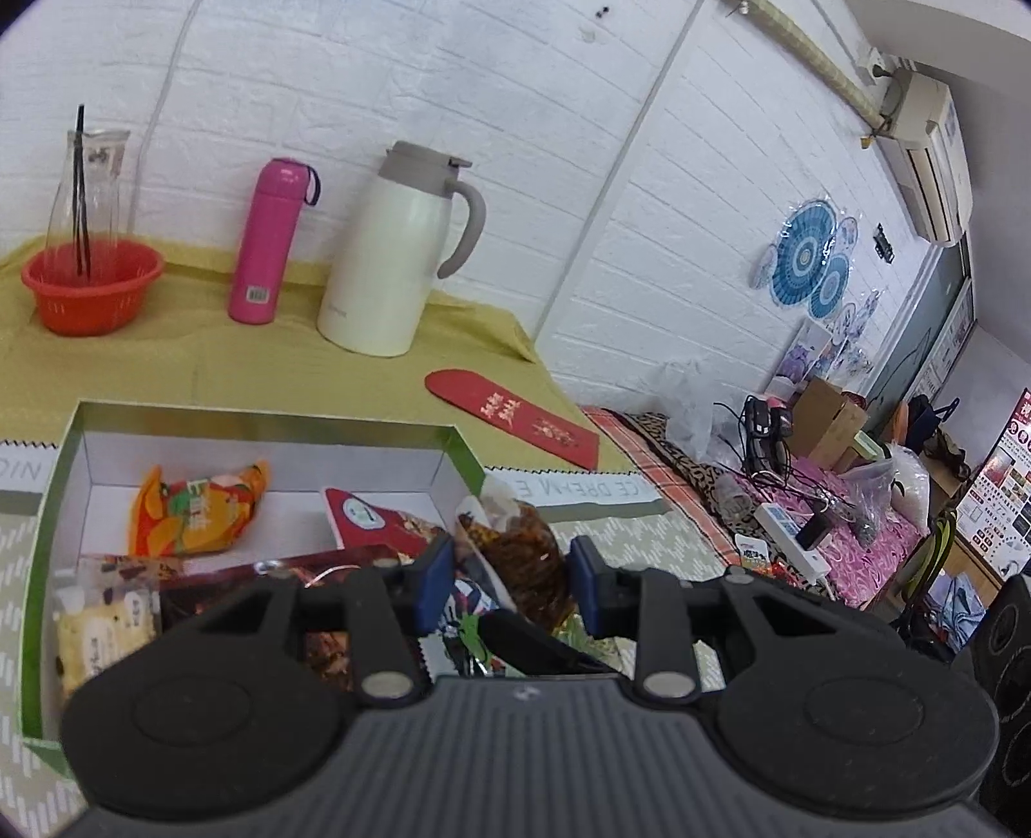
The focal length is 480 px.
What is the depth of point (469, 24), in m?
0.46
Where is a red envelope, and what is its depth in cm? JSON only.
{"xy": [516, 416], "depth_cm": 58.5}
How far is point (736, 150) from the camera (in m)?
0.78
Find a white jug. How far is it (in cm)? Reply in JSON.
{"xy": [387, 258], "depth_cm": 51.8}
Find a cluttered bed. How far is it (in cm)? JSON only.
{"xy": [806, 503], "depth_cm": 101.8}
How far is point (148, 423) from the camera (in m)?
0.23
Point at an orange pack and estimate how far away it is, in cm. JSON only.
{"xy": [194, 510], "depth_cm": 23.9}
